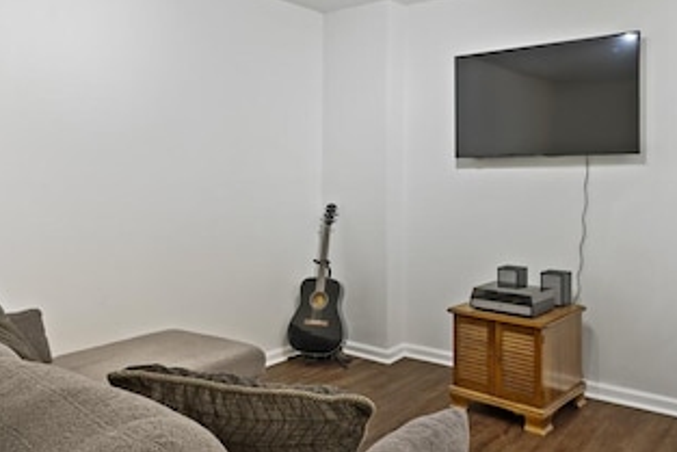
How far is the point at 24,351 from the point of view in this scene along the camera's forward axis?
226cm

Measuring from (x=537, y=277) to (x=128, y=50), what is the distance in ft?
8.82

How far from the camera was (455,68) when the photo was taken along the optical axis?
4.00m

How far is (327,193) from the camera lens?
460cm

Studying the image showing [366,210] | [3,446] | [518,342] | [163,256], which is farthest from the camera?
[366,210]

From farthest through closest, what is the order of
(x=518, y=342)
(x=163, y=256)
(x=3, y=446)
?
1. (x=163, y=256)
2. (x=518, y=342)
3. (x=3, y=446)

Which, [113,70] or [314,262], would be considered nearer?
[113,70]

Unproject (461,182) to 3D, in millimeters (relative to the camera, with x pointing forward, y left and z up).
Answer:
(4057, -836, 296)

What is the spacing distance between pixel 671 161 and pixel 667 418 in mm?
1375

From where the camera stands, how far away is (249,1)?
13.3ft

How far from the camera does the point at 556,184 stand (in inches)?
142

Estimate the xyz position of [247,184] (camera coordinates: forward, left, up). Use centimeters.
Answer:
(410, 57, 28)

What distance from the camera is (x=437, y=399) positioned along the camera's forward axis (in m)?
3.58

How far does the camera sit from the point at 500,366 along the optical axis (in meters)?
3.20

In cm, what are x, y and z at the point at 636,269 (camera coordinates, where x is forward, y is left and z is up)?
(331, -168, -24)

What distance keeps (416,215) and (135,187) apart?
72.7 inches

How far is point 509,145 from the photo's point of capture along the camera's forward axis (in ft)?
12.2

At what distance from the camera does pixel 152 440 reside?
2.91 feet

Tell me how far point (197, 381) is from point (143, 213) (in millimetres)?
2563

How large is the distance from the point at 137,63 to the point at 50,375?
2692 mm

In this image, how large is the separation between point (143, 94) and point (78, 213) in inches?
29.0

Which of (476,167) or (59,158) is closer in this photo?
(59,158)

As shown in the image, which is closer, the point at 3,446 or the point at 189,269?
the point at 3,446
